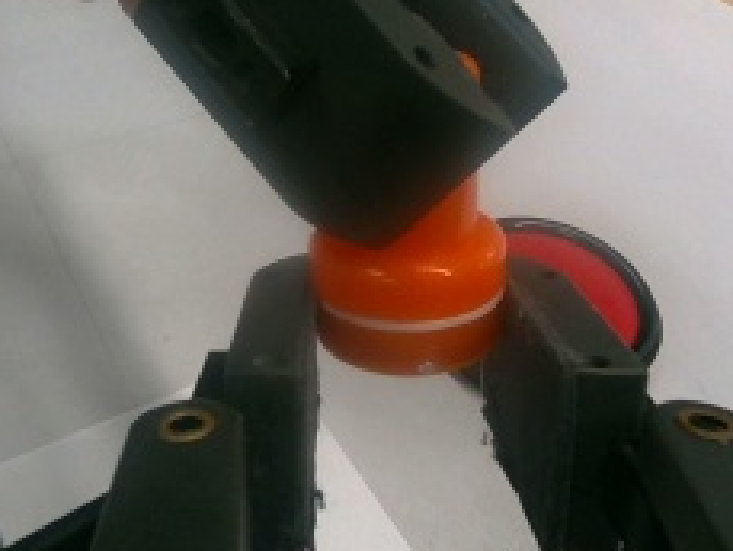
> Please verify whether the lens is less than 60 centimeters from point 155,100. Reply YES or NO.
YES.
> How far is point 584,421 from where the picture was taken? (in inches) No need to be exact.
Maybe 3 inches.
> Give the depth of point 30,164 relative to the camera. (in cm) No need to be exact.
About 24 centimeters from the camera.
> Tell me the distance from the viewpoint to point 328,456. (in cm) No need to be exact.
Somewhere near 18 centimeters.
